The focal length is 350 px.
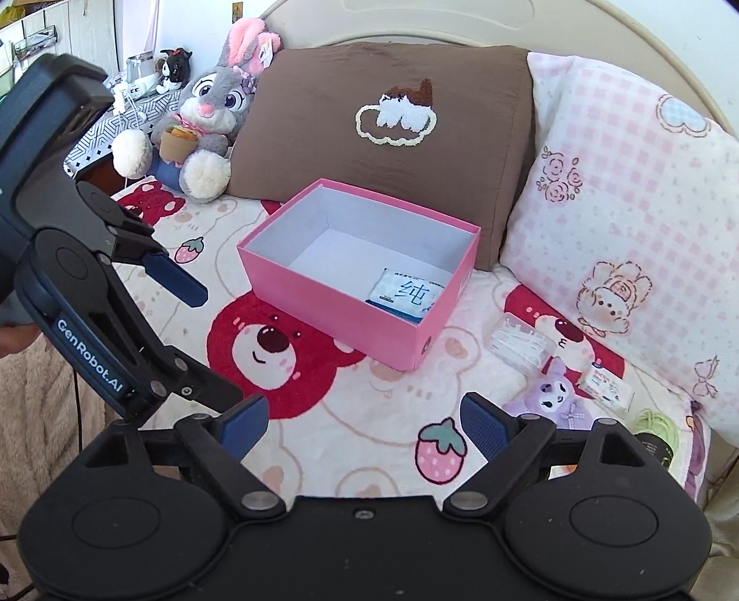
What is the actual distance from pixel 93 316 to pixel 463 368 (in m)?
0.43

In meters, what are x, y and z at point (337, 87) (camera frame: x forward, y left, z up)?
(0.576, 0.057, 0.400)

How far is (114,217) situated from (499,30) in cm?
58.4

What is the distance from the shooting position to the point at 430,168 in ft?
1.68

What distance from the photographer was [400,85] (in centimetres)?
50.3

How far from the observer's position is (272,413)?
41.5 cm

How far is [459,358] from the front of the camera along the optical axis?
0.47 m

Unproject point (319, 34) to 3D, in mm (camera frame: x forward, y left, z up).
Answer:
(637, 111, 613)

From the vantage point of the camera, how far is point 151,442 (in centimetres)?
7.4

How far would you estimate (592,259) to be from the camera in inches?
16.99

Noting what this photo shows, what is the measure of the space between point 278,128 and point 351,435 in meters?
0.60

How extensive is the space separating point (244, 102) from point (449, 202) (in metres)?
0.60

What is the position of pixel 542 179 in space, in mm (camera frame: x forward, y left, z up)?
(445, -248, 177)

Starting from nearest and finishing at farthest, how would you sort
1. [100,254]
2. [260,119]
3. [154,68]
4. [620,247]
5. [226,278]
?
[100,254]
[620,247]
[226,278]
[260,119]
[154,68]

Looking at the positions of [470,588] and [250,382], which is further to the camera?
[250,382]

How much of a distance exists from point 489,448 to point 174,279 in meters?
0.22

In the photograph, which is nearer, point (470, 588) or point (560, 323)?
point (470, 588)

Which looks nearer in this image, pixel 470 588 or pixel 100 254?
pixel 470 588

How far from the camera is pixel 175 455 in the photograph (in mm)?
76

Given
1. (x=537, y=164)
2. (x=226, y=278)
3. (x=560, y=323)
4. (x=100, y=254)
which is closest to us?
(x=100, y=254)

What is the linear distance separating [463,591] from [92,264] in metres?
0.17

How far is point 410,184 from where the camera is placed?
539mm

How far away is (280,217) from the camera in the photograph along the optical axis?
0.54 metres
